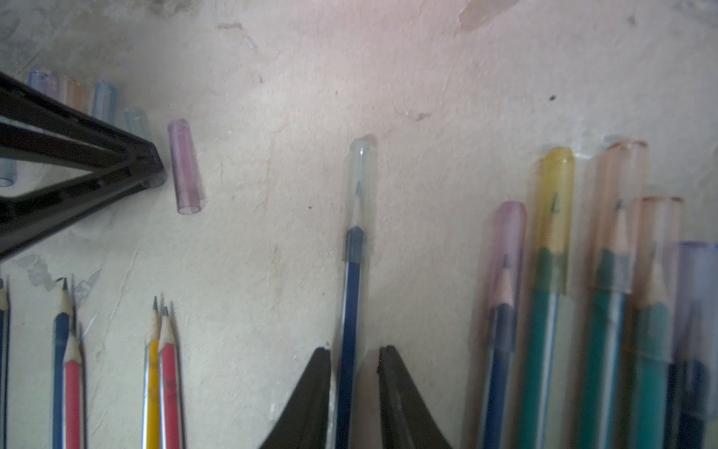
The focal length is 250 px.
From the tips of the fingers, how far is it to the blue pencil @ (347, 310)?
1.9 cm

